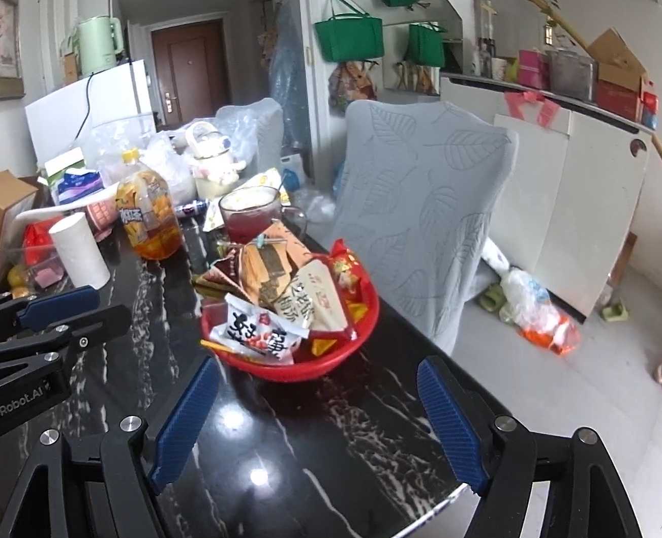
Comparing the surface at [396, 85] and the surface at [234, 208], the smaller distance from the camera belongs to the surface at [234, 208].
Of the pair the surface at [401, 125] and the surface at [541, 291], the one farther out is the surface at [541, 291].
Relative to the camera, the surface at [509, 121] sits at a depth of 118.1cm.
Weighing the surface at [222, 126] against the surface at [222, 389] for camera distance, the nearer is the surface at [222, 389].
